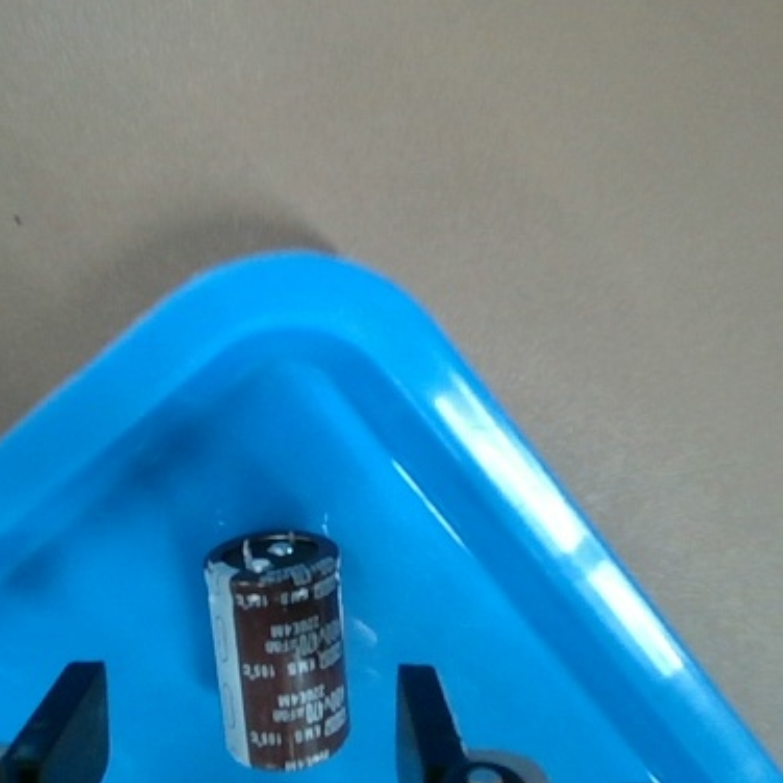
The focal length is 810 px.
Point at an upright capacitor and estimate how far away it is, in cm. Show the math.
Location: (284, 646)
Edges: (270, 531), (283, 770)
Size in pixels = sqrt((283 - 270)^2 + (770 - 531)^2) = 239 px
Real size ≈ 5.2 cm
Depth = focal length * real size / size in pixels = 810 * 5.2 / 239 = 17.6 cm
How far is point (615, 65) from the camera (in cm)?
17.8
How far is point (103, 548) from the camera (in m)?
0.193
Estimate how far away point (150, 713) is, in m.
0.204
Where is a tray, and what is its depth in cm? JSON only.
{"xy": [523, 480], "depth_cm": 16.3}
